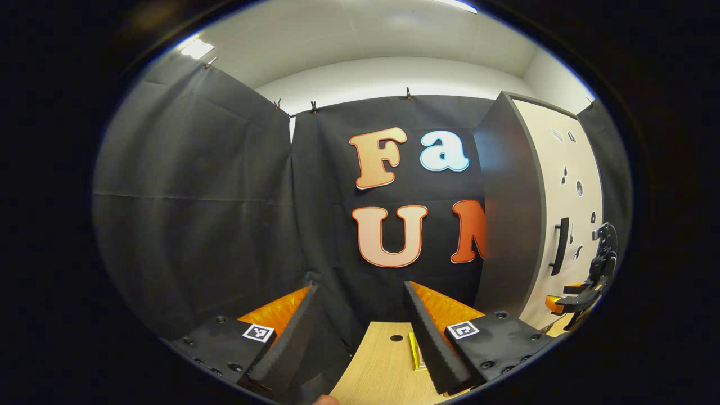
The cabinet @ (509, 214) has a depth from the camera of 372mm.
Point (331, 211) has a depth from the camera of 905mm.
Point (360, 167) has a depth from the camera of 860mm.
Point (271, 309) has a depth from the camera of 92mm.
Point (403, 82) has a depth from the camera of 1204mm.
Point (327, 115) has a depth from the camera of 955mm.
